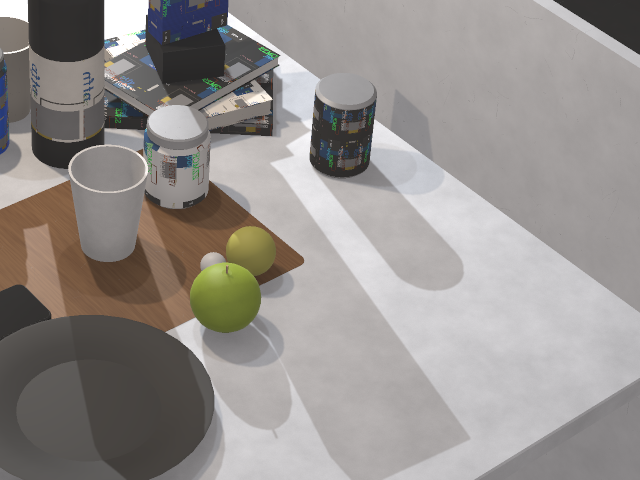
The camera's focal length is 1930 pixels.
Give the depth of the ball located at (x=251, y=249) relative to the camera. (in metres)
I'd say 2.15 meters.

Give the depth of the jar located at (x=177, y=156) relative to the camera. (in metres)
I'd say 2.21 meters.

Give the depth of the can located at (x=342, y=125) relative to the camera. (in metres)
I'd say 2.28 meters.

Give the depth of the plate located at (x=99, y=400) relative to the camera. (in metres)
I'd say 2.01 meters.

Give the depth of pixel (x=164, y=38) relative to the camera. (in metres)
I'd say 2.34 meters.

